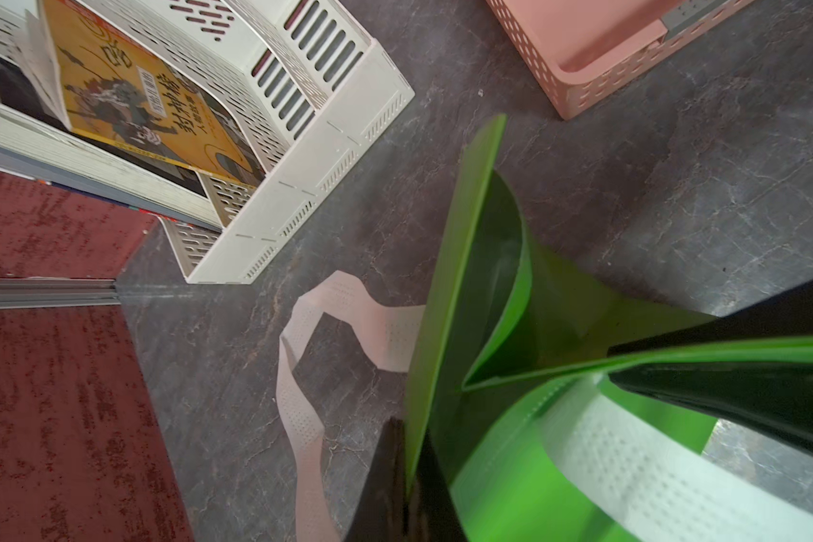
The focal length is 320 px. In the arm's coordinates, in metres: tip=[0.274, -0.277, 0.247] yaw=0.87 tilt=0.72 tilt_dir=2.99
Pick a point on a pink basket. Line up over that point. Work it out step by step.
Pink basket: pixel (592, 23)
Spot straight below the gripper: (507, 338)
Error right in the image ≈ 0.089 m
Error up in the image ≈ 0.271 m
Image right, in the arm's axes = (cos(yaw), sin(yaw)) = (cos(0.87), sin(0.87)) = (0.645, 0.764)
Image up, in the arm's axes = (-sin(yaw), cos(yaw)) = (-0.764, 0.645)
Move = error right × image right + error up × image up = 0.089 × (0.645, 0.764) + 0.271 × (-0.764, 0.645) = (-0.150, 0.243) m
New position = tip + move = (0.274, -0.277) + (-0.150, 0.243) = (0.124, -0.034) m
Length of the move = √((-0.150)² + 0.243²) = 0.286 m
Lined up before moving (within 0.02 m)? 0.286 ≥ 0.02, so no
